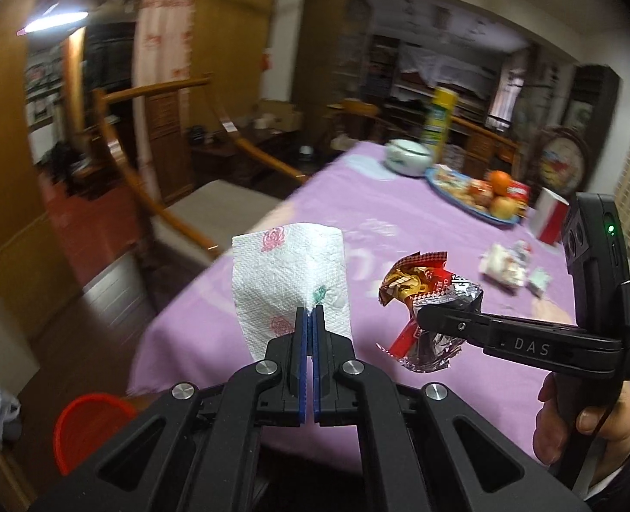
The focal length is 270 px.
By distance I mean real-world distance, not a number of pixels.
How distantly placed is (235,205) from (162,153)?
34.9 cm

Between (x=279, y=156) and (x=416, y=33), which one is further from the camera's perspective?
(x=416, y=33)

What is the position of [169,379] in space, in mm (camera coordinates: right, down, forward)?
(-166, 144, 250)

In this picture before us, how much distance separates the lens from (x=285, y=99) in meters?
2.260

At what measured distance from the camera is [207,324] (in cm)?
24.9

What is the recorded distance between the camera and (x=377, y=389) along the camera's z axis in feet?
0.224

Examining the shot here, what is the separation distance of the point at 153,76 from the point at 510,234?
1851 millimetres

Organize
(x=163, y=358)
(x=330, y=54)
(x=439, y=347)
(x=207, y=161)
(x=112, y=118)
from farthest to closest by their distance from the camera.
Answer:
1. (x=112, y=118)
2. (x=330, y=54)
3. (x=207, y=161)
4. (x=163, y=358)
5. (x=439, y=347)

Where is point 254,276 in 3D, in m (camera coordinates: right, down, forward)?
(-0.035, 0.012, 0.149)

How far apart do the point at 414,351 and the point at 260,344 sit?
0.123 metres

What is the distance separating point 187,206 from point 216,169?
2.952ft

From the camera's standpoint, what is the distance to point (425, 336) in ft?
0.611

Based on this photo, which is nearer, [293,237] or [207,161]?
[293,237]

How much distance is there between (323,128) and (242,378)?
249.7 cm

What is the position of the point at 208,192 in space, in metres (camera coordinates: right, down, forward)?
(-0.428, -0.255, 0.990)

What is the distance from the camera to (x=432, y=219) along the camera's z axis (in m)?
0.526

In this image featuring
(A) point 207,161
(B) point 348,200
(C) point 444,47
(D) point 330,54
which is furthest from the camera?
(C) point 444,47

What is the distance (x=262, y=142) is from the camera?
1.899m

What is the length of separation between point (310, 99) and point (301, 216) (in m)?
2.266

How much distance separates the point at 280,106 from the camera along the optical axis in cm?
211.1

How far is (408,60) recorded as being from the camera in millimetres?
3769

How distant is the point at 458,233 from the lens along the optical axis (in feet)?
1.658

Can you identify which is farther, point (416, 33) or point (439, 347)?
point (416, 33)
